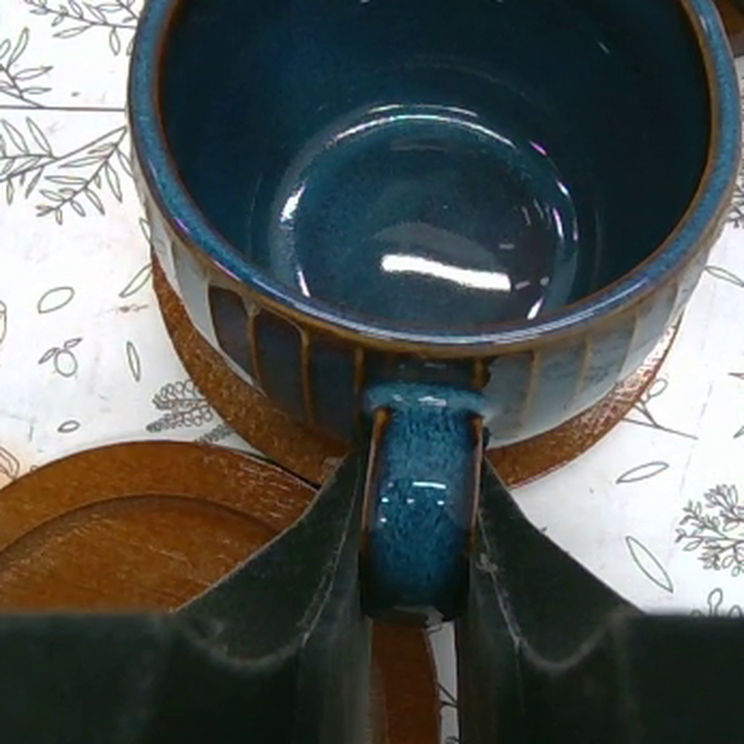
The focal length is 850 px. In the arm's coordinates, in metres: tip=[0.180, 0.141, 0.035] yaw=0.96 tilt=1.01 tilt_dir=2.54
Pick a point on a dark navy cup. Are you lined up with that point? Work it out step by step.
Dark navy cup: pixel (436, 88)
Going straight down, the gripper lands at: (417, 473)
Offset right in the picture ≈ 0.003 m
Offset up in the picture ≈ 0.068 m
Picture right, in the arm's axes = (cos(yaw), sin(yaw)) = (cos(0.96), sin(0.96)) = (0.574, 0.819)
Picture up, in the arm's axes = (-sin(yaw), cos(yaw)) = (-0.819, 0.574)
Move = offset right · picture right + offset up · picture up = 0.003 · (0.574, 0.819) + 0.068 · (-0.819, 0.574) = (-0.054, 0.041) m
New position = tip + move = (0.180, 0.141) + (-0.054, 0.041) = (0.126, 0.182) m
Distance to move = √((-0.054)² + 0.041²) = 0.068 m
Lined up (within 0.02 m)? 0.068 ≥ 0.02, so no
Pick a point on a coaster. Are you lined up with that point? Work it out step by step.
Coaster: pixel (136, 526)
Going straight down, the gripper lands at: (417, 473)
Offset right in the picture ≈ -0.055 m
Offset up in the picture ≈ -0.010 m
Picture right, in the arm's axes = (cos(yaw), sin(yaw)) = (cos(0.96), sin(0.96)) = (0.574, 0.819)
Picture up, in the arm's axes = (-sin(yaw), cos(yaw)) = (-0.819, 0.574)
Move = offset right · picture right + offset up · picture up = -0.055 · (0.574, 0.819) + (-0.010) · (-0.819, 0.574) = (-0.023, -0.051) m
New position = tip + move = (0.180, 0.141) + (-0.023, -0.051) = (0.157, 0.090) m
Distance to move = √((-0.023)² + (-0.051)²) = 0.056 m
Lined up (within 0.02 m)? 0.056 ≥ 0.02, so no
